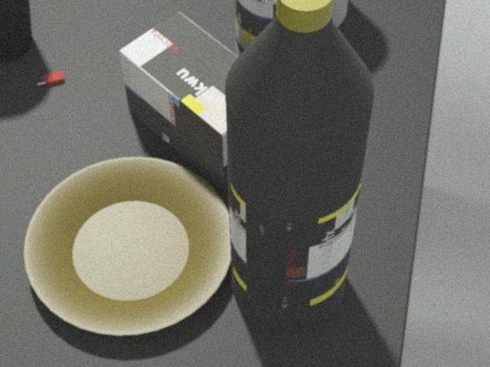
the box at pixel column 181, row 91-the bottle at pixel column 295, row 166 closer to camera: bottle
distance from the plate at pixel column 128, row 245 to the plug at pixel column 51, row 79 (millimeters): 193
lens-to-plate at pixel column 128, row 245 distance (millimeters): 790
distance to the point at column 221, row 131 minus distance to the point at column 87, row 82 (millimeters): -131
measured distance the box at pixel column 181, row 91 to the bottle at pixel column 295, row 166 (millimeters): 235
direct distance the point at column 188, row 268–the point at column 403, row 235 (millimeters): 175
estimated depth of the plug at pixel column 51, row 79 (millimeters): 890
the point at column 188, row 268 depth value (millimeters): 775
